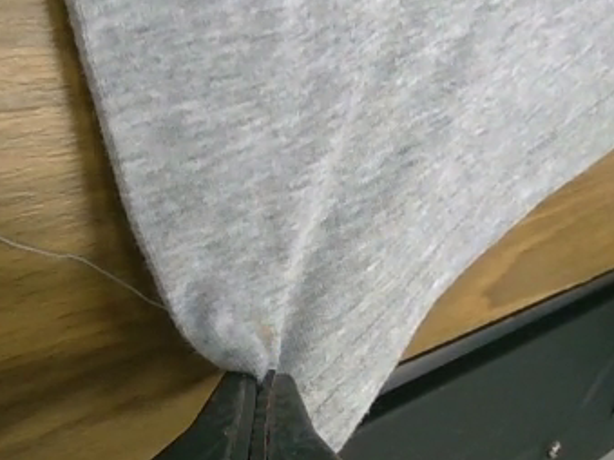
distance camera to the surface at column 560, row 84:
22.3cm.
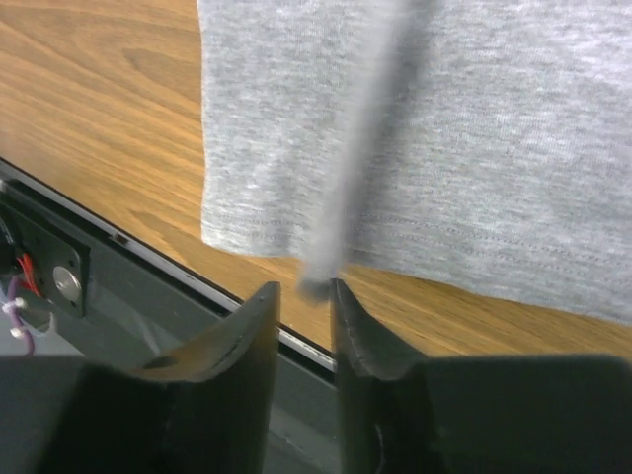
distance camera to the surface at column 437, row 73:
14.2cm.
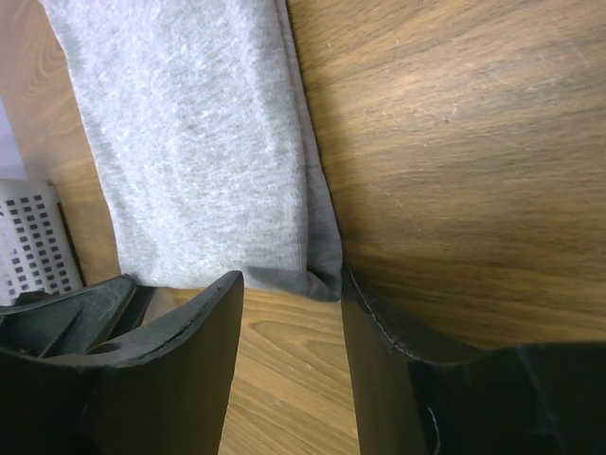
distance camera to the surface at column 351, row 209:
13.8cm.
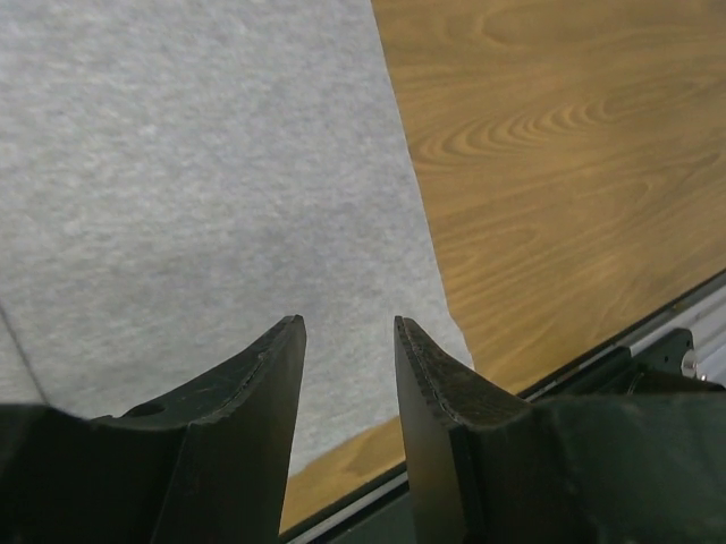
distance camera to the surface at column 605, row 187:
36.7cm.
